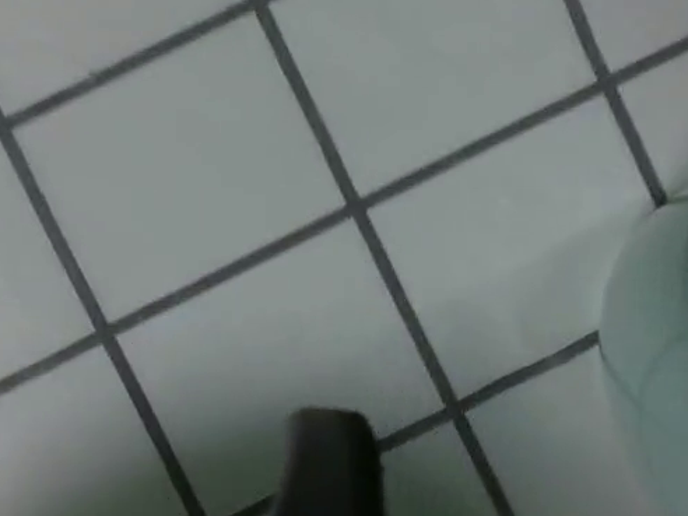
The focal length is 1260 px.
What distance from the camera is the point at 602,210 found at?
0.737 feet

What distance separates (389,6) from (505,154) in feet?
0.106

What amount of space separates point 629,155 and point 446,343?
0.045 meters

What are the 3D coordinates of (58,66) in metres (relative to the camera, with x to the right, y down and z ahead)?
(-0.047, -0.032, 0.203)

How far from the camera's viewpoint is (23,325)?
20.8 cm

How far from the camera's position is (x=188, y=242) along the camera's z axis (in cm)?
21.1

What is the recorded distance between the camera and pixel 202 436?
21.6 cm

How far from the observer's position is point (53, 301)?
208 mm

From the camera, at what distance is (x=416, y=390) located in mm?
222

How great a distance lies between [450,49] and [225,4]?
3.9cm

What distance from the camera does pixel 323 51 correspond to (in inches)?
8.34

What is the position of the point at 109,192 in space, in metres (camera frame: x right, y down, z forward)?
(-0.039, -0.011, 0.208)

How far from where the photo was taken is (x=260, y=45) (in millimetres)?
210

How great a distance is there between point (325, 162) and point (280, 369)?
0.119ft

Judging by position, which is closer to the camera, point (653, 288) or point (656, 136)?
point (653, 288)

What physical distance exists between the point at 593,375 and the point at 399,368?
34mm

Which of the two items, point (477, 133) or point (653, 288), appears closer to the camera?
point (653, 288)

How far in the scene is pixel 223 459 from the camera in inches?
8.56

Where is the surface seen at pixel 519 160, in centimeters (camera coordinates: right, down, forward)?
(3.0, -1.7, 22.1)

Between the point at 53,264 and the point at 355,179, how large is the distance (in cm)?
5.3
